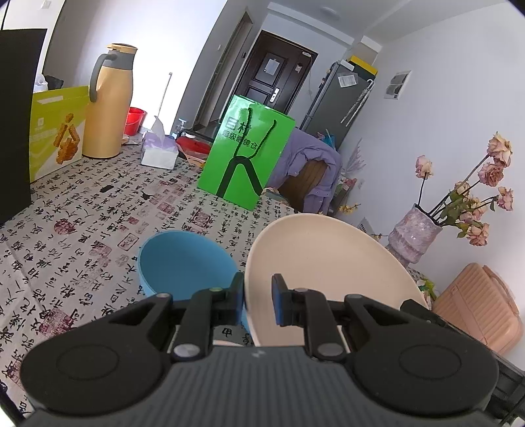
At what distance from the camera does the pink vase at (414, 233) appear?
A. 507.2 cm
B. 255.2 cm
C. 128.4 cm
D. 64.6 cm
D
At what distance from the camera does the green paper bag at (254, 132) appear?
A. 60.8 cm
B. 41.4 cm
A
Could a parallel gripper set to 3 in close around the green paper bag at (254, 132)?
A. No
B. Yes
A
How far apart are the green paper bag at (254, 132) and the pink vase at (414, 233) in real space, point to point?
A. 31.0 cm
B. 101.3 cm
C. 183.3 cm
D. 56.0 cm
D
